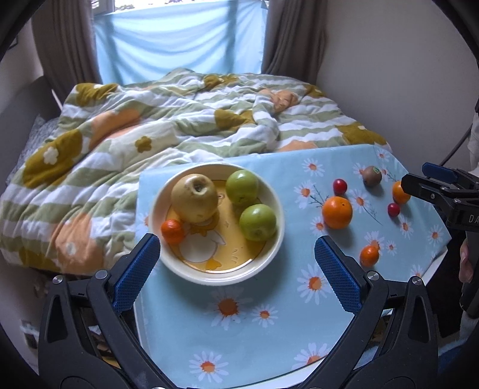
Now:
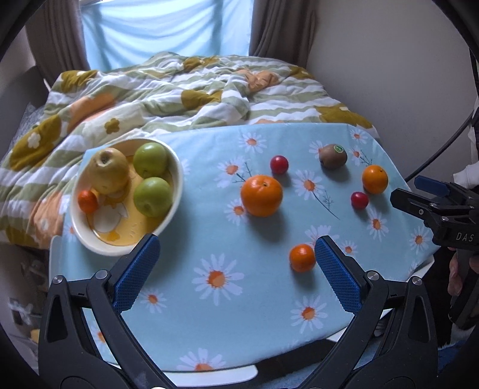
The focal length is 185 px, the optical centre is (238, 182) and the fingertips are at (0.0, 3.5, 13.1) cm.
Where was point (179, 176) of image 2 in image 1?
[277, 201]
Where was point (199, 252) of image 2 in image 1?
[298, 264]
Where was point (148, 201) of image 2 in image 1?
[262, 227]
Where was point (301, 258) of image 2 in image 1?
[371, 256]
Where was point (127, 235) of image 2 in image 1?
[229, 261]
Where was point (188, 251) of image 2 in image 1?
[289, 265]
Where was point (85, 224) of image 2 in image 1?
[172, 256]
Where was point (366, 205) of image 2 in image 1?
[398, 213]
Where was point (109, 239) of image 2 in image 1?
[208, 268]
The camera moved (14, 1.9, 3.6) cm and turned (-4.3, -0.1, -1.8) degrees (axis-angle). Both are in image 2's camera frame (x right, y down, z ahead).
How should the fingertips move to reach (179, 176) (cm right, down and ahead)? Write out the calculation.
Same point in image 1: (277, 201)
Lens distortion: small
Without the rotation = (277, 201) rotated by (4.3, 0.1, 1.8) degrees = (277, 188)
Disparity in x = 277 - 179 = 98 px
Pixels from centre = 277 - 238 = 39 px
Depth = (focal length · move right - pixels from centre · move ahead) / disparity = (185 · 14 - 39 · 3.6) / 98 = (2590 - 140.4) / 98 = 2449.6 / 98 = 25.0 cm
Right of the camera ≈ -8.2 cm
Down from the camera ≈ -0.8 cm
Offset = (right, down, depth) - fingertips = (-8.2, -0.8, 25.0) - (0.0, 3.5, 13.1) = (-8.2, -4.3, 11.9) cm
If I closed now, would that point be between the fingertips? no
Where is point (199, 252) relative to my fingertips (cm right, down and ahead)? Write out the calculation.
Same point in image 1: (298, 264)
Lens distortion: too large to triangulate
Depth by eye ≈ 22.6 cm
Right of the camera ≈ -5.1 cm
Down from the camera ≈ 9.1 cm
Offset = (right, down, depth) - fingertips = (-5.1, 9.1, 22.6) - (0.0, 3.5, 13.1) = (-5.1, 5.6, 9.5) cm
If I closed now, would that point be between the fingertips? no
